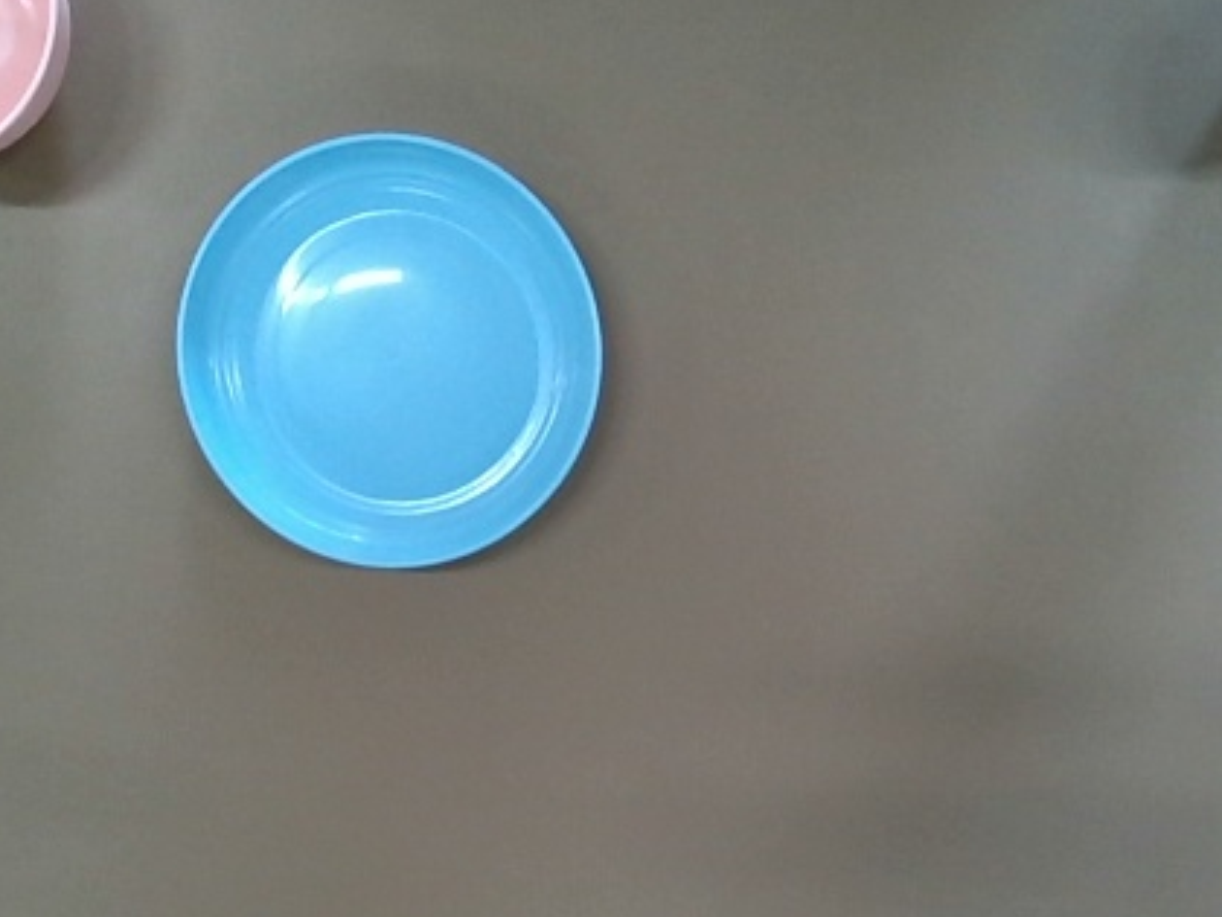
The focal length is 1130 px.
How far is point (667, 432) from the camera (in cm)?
55.0
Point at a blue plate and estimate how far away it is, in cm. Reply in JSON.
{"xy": [391, 327], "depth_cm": 54.0}
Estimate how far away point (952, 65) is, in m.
0.52
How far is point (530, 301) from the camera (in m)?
0.53
